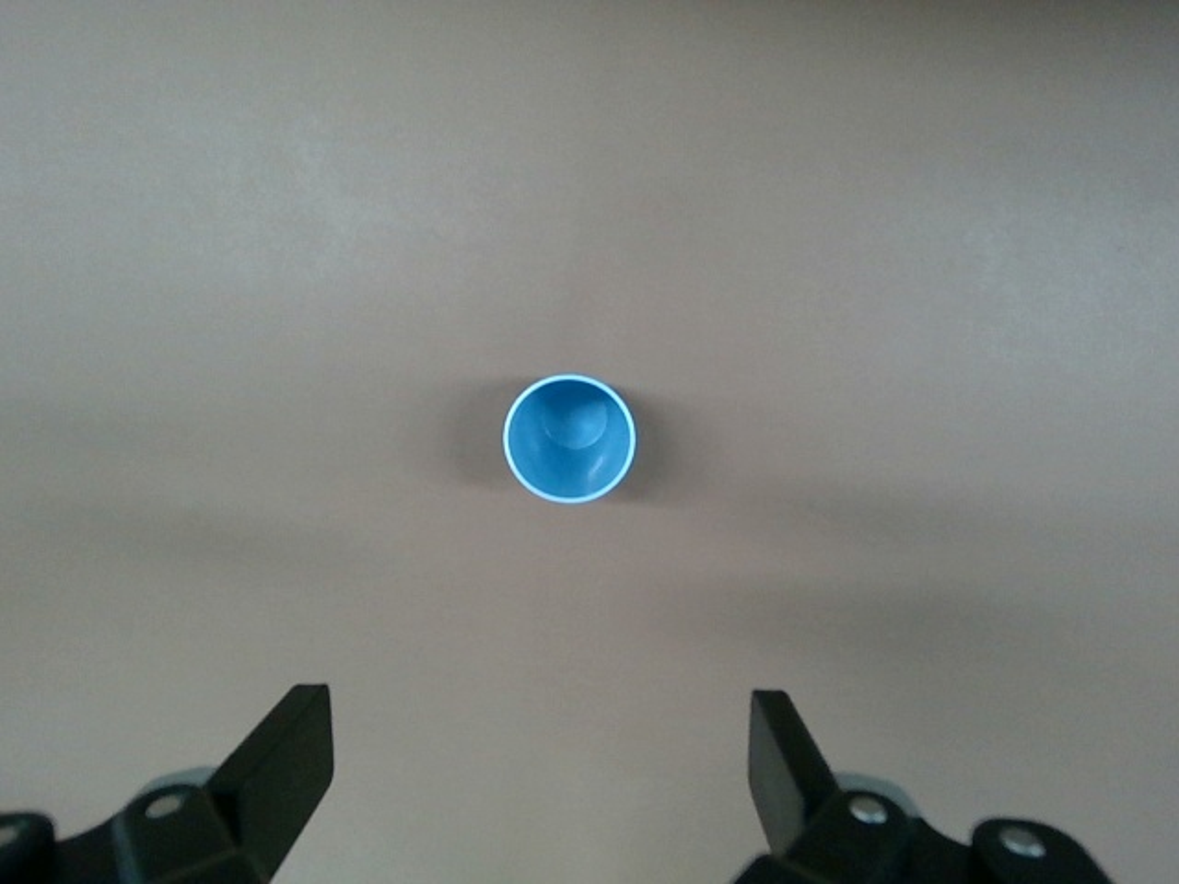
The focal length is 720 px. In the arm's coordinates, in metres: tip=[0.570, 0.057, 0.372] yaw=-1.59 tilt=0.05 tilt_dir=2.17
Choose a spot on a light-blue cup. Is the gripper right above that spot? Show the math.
Light-blue cup: at (571, 437)
Where the gripper would land: (594, 458)
Offset right in the image ≈ -0.017 m
Offset up in the image ≈ 0.012 m
Image right, in the arm's axes = (cos(yaw), sin(yaw)) = (cos(-1.59), sin(-1.59)) = (-0.019, -1.000)
Image up, in the arm's axes = (-sin(yaw), cos(yaw)) = (1.000, -0.019)
Move = offset right × image right + offset up × image up = -0.017 × (-0.019, -1.000) + 0.012 × (1.000, -0.019) = (0.012, 0.017) m
Target = tip + move = (0.570, 0.057) + (0.012, 0.017) = (0.582, 0.074) m
Distance to move = √(0.012² + 0.017²) = 0.021 m
Lined up (within 0.02 m)? 0.021 ≥ 0.02, so no
